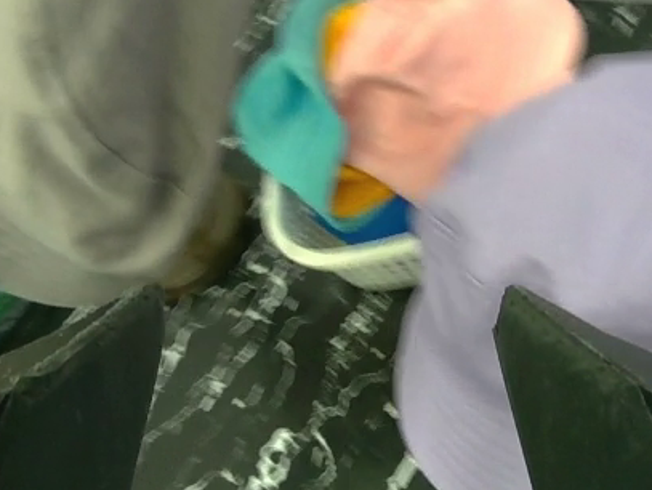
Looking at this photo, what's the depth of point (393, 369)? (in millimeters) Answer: 481 millimeters.
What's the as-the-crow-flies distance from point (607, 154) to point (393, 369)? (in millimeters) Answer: 293 millimeters.
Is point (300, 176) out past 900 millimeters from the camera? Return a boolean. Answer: False
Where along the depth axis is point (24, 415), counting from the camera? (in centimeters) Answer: 8.5 centimeters.
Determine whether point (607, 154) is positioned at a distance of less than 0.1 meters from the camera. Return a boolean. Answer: False
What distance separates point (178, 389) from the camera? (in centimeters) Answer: 56.5 centimeters.
